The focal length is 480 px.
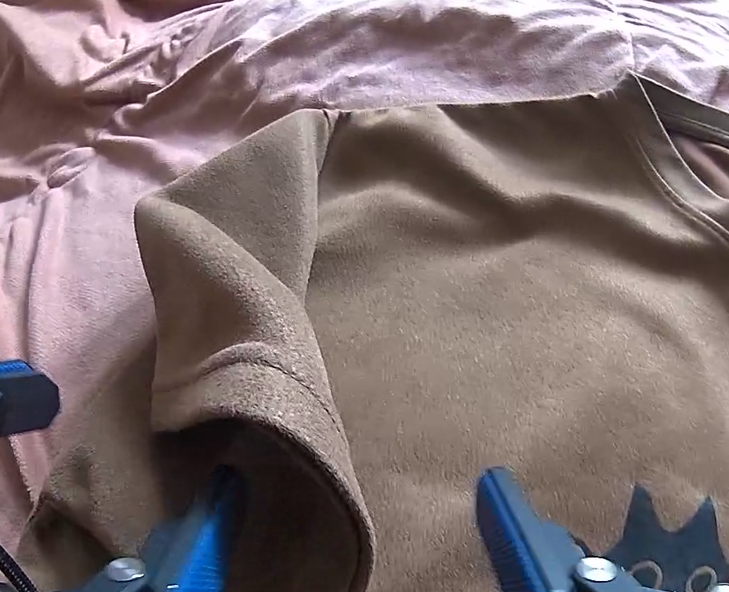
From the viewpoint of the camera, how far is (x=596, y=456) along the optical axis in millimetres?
145

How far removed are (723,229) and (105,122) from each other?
1.461 feet

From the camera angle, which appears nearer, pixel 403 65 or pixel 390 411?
pixel 390 411

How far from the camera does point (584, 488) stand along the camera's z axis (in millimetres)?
138

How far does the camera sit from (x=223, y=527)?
0.097 meters

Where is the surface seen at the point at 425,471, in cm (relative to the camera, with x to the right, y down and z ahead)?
(2.0, 5.7, 15.1)

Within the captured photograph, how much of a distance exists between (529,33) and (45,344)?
37.5cm

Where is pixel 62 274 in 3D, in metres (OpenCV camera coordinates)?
(-0.193, -0.019, 0.273)

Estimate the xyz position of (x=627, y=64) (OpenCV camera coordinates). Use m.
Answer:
(0.184, -0.171, 0.286)

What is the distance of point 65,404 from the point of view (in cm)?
20.4

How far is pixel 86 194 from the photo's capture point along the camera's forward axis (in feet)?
1.078

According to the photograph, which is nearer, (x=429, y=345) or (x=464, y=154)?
(x=429, y=345)

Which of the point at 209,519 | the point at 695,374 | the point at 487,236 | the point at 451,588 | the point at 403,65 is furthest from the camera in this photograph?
the point at 403,65

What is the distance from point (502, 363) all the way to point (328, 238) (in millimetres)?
98

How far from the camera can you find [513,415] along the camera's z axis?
159 millimetres

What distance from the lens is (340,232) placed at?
0.224m

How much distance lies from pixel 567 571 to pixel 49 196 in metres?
0.417

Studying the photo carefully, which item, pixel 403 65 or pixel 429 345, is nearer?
pixel 429 345

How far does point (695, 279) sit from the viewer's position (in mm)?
184

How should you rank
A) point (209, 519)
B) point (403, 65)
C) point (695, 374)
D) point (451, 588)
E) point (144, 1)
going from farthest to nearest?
point (144, 1) → point (403, 65) → point (695, 374) → point (451, 588) → point (209, 519)

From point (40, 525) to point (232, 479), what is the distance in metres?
0.114

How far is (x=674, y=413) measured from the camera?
0.500 feet
